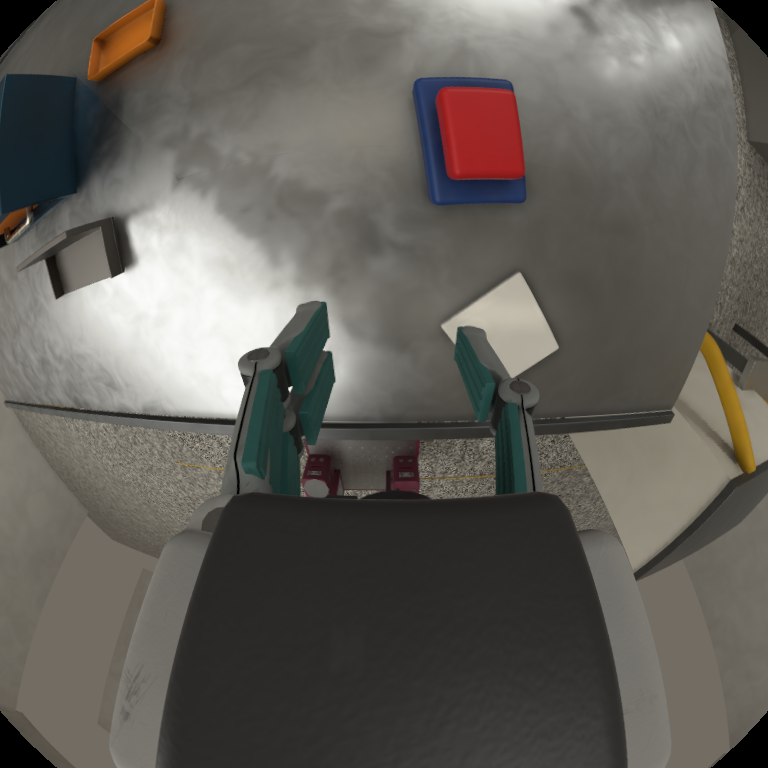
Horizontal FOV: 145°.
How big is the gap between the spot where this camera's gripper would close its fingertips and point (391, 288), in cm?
23.4

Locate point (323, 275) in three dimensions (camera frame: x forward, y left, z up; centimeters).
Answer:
(33.5, 7.1, 12.7)

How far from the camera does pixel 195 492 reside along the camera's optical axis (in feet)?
6.980

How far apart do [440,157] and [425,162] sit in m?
0.021

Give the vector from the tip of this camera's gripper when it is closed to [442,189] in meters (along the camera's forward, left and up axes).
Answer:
(0.112, -0.051, 0.174)

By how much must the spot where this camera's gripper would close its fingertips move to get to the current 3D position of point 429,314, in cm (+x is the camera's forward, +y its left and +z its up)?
(22.9, -5.1, 7.4)

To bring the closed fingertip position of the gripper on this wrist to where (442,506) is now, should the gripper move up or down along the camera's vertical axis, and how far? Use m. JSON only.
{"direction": "down", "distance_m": 0.020}

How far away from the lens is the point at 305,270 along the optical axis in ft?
1.088

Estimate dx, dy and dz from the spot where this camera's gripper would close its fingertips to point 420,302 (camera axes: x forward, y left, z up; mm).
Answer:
(221, -39, 87)

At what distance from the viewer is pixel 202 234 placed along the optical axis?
0.299 m

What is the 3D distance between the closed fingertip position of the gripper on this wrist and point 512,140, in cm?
22.9

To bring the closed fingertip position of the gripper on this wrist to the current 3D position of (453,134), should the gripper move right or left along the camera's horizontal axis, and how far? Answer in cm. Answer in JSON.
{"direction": "right", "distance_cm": 5.3}

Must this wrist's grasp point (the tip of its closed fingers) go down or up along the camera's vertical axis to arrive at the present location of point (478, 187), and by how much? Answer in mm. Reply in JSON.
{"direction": "up", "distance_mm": 178}

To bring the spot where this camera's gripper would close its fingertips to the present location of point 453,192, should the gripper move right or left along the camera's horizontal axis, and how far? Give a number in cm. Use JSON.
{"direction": "right", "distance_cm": 6.2}

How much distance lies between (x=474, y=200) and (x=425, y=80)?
0.134m

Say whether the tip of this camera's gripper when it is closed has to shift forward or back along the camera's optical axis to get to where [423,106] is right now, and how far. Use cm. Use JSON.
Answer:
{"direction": "forward", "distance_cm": 6.4}

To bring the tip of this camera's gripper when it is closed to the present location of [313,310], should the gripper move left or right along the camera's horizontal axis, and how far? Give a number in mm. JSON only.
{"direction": "left", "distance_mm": 34}

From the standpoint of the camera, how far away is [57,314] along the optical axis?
341mm

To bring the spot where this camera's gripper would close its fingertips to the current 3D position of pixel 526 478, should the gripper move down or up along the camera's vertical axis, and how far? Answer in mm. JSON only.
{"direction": "down", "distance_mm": 34}

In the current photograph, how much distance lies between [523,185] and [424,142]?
0.105 metres
